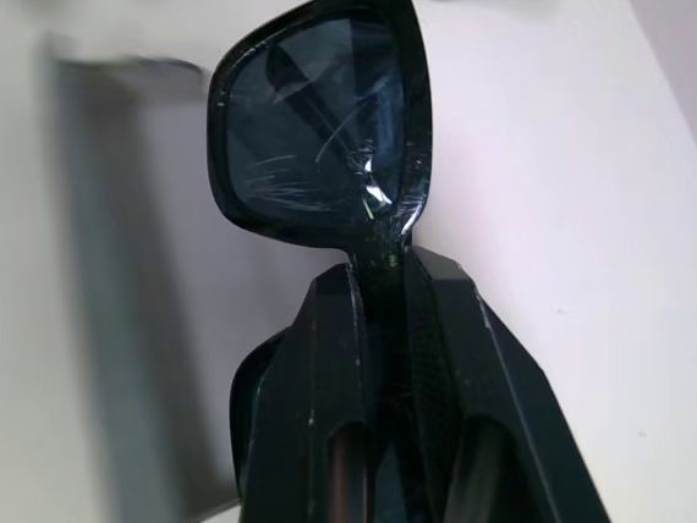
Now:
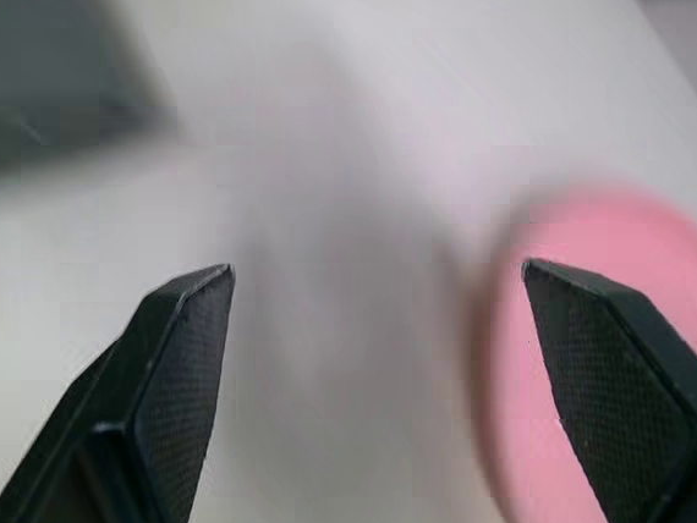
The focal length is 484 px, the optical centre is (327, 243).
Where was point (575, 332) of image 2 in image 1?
on the gripper
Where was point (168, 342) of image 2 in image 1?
on the gripper
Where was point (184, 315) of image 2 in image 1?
on the gripper
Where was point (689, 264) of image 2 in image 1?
out of view
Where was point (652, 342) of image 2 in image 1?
on the gripper
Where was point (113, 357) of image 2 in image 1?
on the gripper
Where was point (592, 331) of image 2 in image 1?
on the gripper
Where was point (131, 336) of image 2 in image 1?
on the gripper
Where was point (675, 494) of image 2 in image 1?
on the gripper
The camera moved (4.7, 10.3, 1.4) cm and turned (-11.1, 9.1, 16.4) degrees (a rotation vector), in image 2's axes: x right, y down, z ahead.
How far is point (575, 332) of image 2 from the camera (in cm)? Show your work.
Match in image 1: it moves with the camera, so can't triangulate
Depth by eye ≈ 8.0 cm
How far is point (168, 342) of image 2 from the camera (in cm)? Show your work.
Match in image 1: it moves with the camera, so can't triangulate
Depth by eye ≈ 6.6 cm
